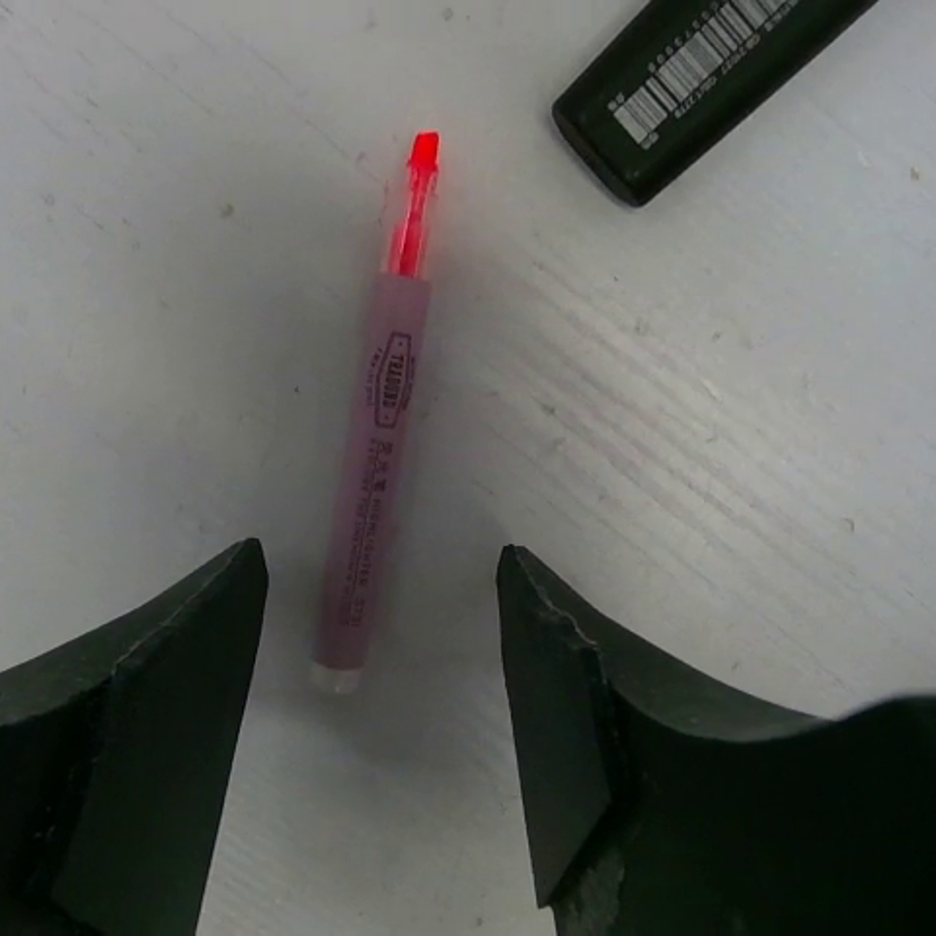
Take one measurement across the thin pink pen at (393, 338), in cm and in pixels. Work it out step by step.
Physical size: about 10.7 cm
Opposite edges: (334, 690), (428, 131)
Apparent size = sqrt((428 - 334)^2 + (690 - 131)^2) = 567 px
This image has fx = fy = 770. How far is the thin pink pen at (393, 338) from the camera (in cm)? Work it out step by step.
Depth = focal length * physical size / apparent size = 770 * 10.7 / 567 = 14.5 cm
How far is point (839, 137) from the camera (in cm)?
13.6
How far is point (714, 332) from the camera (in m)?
0.143
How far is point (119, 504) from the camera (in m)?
0.153
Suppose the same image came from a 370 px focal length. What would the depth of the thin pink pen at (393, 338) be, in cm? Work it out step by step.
Depth = focal length * physical size / apparent size = 370 * 10.7 / 567 = 7.0 cm
